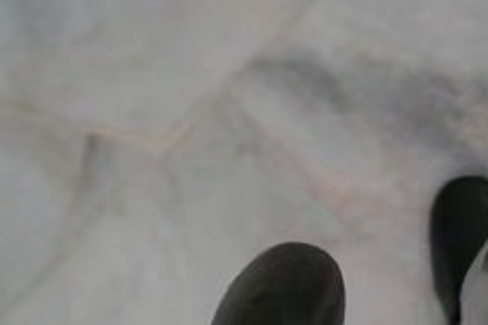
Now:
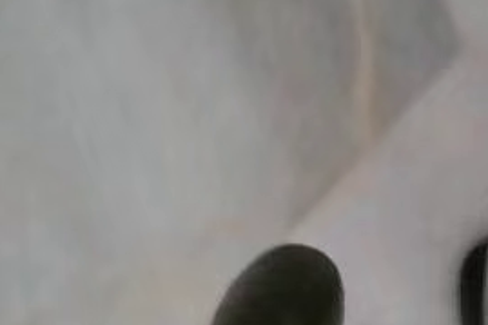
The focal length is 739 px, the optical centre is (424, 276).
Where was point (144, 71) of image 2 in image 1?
out of view
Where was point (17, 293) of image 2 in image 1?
out of view
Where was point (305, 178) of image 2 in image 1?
out of view
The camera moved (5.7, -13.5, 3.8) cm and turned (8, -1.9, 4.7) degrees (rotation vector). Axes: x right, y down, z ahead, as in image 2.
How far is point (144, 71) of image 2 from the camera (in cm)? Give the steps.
Same point in image 1: out of view, so can't triangulate
Estimated depth ≈ 59.6 cm
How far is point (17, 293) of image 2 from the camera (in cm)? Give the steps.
Same point in image 1: out of view, so can't triangulate
Estimated depth ≈ 60.4 cm
